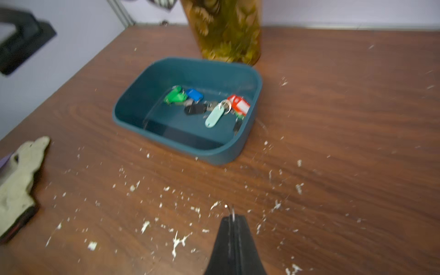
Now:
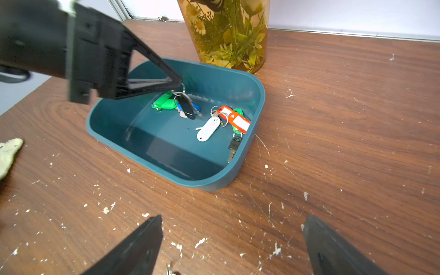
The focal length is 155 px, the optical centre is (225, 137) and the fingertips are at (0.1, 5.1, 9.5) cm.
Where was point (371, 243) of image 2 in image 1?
[352, 193]
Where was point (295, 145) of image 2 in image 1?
[289, 124]
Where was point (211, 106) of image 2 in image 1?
[215, 98]
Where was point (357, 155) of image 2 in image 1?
[341, 128]
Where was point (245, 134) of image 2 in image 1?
[246, 116]
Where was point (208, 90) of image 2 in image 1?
[212, 83]
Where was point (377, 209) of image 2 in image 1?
[357, 168]
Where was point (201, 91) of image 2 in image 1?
[206, 85]
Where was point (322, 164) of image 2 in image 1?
[312, 137]
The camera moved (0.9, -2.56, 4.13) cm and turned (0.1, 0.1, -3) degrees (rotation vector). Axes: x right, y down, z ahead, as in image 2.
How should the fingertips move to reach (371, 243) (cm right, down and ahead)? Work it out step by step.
Same point in image 1: (352, 193)
Lens distortion: small
Corrected for the turn = (352, 193) rotated by (-0.1, -0.1, 3) degrees = (349, 200)
Shift in y = 200 − 243 = -43 px
Pixels from centre = 200 − 137 = 63 px
Depth = (focal length × move down − pixels from centre × move ahead) ÷ shift = (155 × (-2.56) − 63 × 4.13) ÷ (-43) = (-396.8 − 260.19) ÷ (-43) = -656.99 ÷ (-43) = 15.3 cm
Right of the camera ≈ 14.5 cm
Down from the camera ≈ 9.8 cm
From the fingertips = (right, down, depth) − fingertips = (14.5, 9.8, 15.3) − (0.1, 5.1, 9.5) = (14.4, 4.7, 5.8) cm
Between the fingers? no
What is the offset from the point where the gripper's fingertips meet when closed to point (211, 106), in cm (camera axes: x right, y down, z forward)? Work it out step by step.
Same point in image 1: (215, 98)
Lens distortion: small
Corrected for the turn = (215, 98) rotated by (-0.1, -0.1, 3) degrees = (217, 98)
Shift in y = 98 − 106 = -8 px, too small to triangulate
Estimated depth ≈ 29.2 cm
Right of the camera ≈ -2.7 cm
Down from the camera ≈ -5.4 cm
From the fingertips = (right, down, depth) − fingertips = (-2.7, -5.4, 29.2) − (0.1, 5.1, 9.5) = (-2.8, -10.5, 19.7) cm
Between the fingers? no
